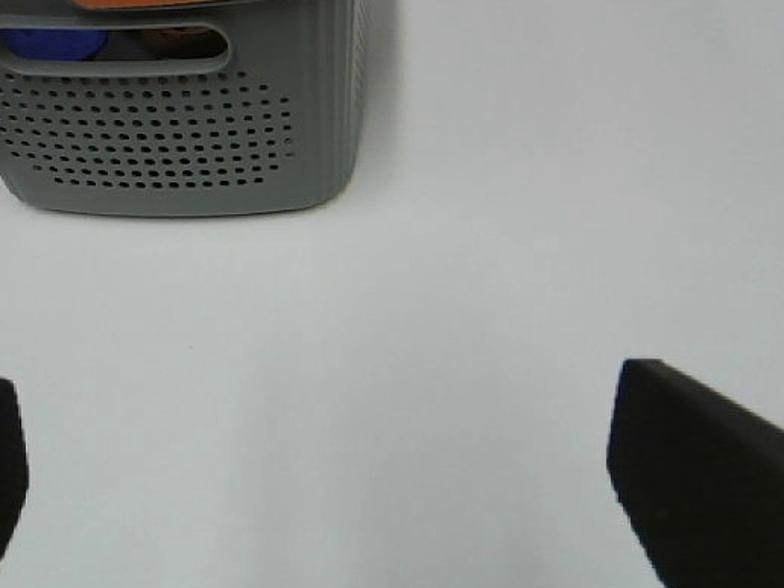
remaining end effector advance to the grey perforated basket @ column 164, row 120? [meters]
0.302 metres
How far is the grey perforated basket @ column 164, row 120 displaced sideways from the gripper fingers? [meters]
0.076 metres left
